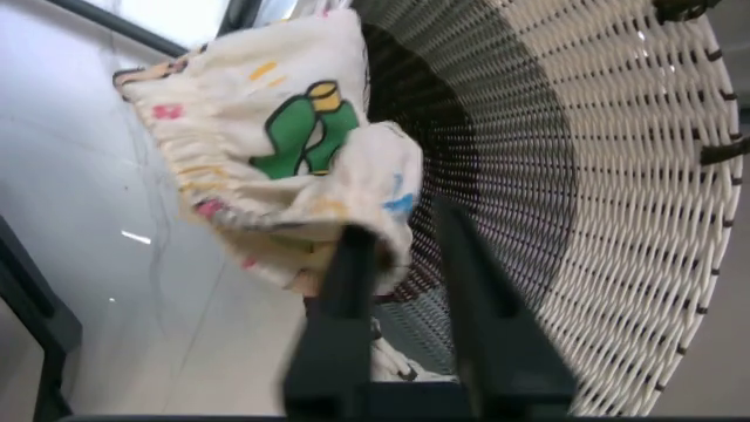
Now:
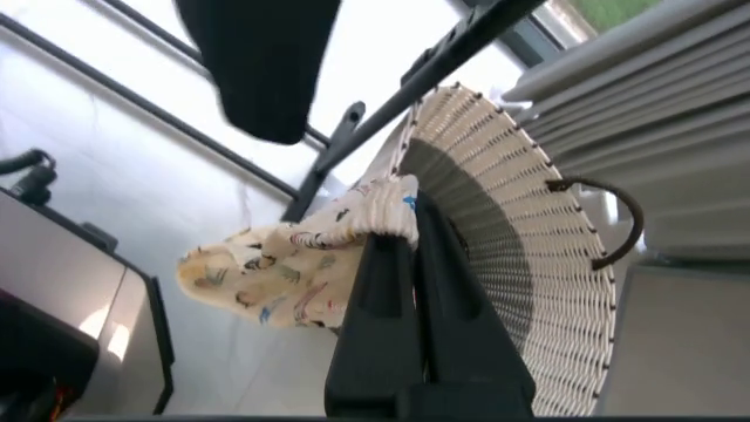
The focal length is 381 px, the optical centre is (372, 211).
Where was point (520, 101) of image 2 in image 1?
out of view
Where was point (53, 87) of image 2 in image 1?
out of view
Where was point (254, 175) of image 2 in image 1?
[129, 35]
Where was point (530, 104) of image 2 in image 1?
out of view
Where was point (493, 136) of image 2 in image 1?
out of view
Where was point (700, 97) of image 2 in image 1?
out of view
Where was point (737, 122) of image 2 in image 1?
out of view
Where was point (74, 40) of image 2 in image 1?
out of view
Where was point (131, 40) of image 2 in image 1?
out of view
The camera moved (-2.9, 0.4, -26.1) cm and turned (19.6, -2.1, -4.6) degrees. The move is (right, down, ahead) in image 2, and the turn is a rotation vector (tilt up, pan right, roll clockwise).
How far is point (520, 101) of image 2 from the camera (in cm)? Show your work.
Same point in image 1: out of view, so can't triangulate
Estimated depth ≈ 111.4 cm
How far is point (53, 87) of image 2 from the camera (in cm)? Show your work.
Same point in image 1: out of view, so can't triangulate
Estimated depth ≈ 64.1 cm
